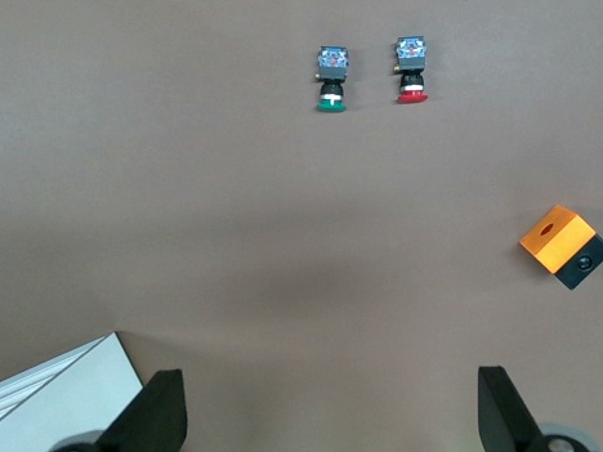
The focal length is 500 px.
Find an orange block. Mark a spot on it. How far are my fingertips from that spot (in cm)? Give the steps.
Where the fingertips would meet: at (332, 376), depth ≈ 16.4 cm
Orange block: at (561, 232), depth ≈ 59.7 cm
Ahead = object depth − fingertip depth = 59.7 − 16.4 = 43.3 cm
Right of the fingertips ≈ 24.6 cm
Down from the fingertips ≈ -1.5 cm
Total distance = √(ahead² + right² + down²) = √(43.3² + 24.6² + (-1.5)²) = 49.8 cm
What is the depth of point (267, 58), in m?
0.656
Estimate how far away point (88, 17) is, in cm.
65.8
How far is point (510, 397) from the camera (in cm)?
12.9
